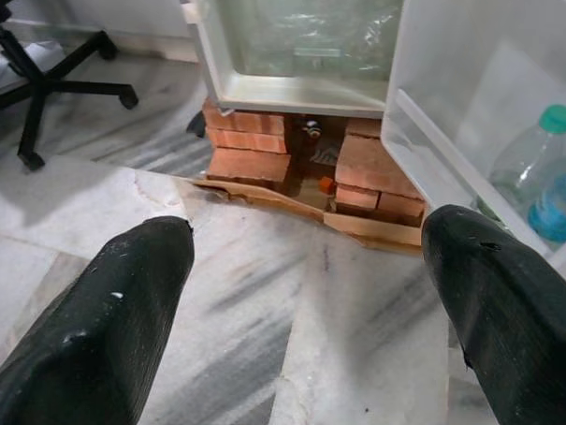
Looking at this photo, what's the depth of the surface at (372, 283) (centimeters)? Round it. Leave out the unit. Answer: 84
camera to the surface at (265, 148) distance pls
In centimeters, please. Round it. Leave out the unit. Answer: 98
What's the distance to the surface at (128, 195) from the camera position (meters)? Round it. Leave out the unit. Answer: 1.05
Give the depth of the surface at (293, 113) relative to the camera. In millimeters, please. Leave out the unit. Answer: 937
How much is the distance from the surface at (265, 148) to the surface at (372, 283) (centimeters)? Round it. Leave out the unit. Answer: 42
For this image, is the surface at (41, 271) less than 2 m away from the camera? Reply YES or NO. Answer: YES.
